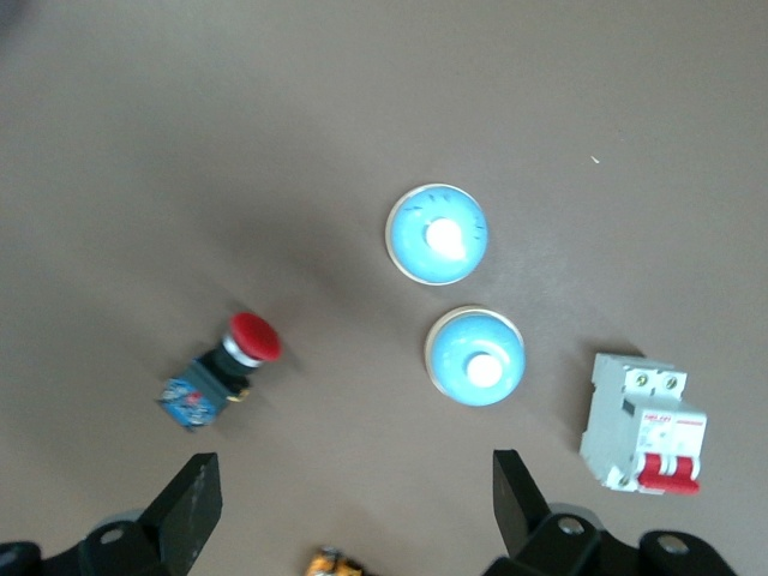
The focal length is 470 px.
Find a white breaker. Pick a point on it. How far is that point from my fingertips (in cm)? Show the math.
Where the fingertips would meet: pixel (356, 459), depth ≈ 16.4 cm
White breaker: pixel (643, 437), depth ≈ 25.2 cm
Ahead = object depth - fingertip depth = 25.2 - 16.4 = 8.8 cm
Right of the fingertips ≈ 15.2 cm
Down from the fingertips ≈ 2.1 cm
Distance = √(ahead² + right² + down²) = √(8.8² + 15.2² + 2.1²) = 17.7 cm
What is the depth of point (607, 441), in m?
0.285
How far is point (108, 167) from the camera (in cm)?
30.0
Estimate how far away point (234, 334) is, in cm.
28.1
